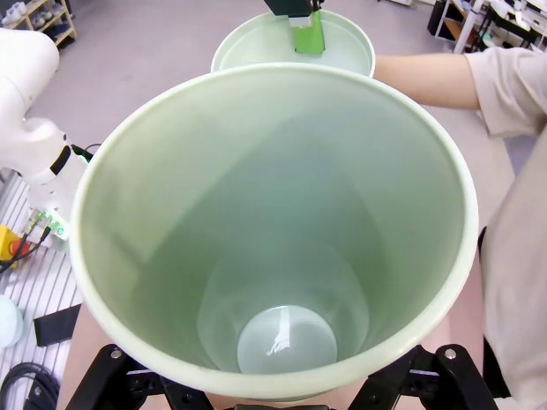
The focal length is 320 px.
- Pixel (380, 144) and pixel (134, 102): which is further from the camera?
= pixel (134, 102)
- What's the distance from my viewpoint to pixel (176, 115) (cm)? Just the number.
= 10.9
- Find the distance between pixel (100, 60) and the camera. [cm] Just the number.
= 213.3
- Relative to the camera, is pixel (509, 180) farther off than pixel (206, 180)? (Y/N)
= Y
- How far does the camera sit from pixel (253, 391) (cm)? Just the number.
= 5.1
- How distant is pixel (253, 391) from pixel (206, 180) (cm)? Just the number.
= 9.3
- how far pixel (509, 180) from pixel (380, 144)
[cm] Just the number.
= 209.5
